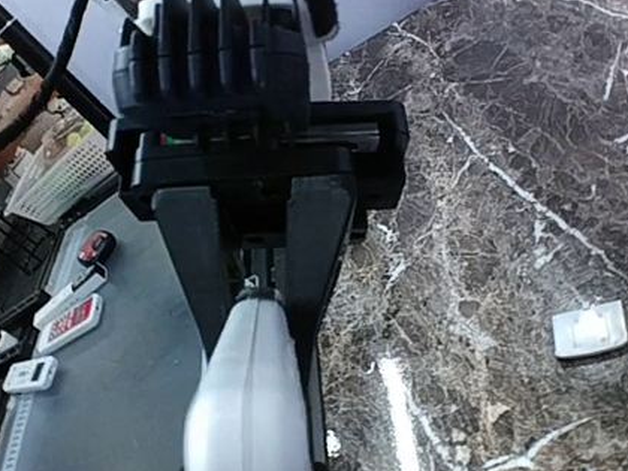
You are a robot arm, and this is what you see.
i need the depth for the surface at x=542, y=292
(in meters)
0.339

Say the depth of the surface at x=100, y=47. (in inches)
28.9

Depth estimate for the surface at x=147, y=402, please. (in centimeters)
49.2

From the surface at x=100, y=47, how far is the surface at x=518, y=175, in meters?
0.655

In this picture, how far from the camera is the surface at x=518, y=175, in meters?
0.415

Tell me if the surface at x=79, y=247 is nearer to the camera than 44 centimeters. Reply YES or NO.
NO.

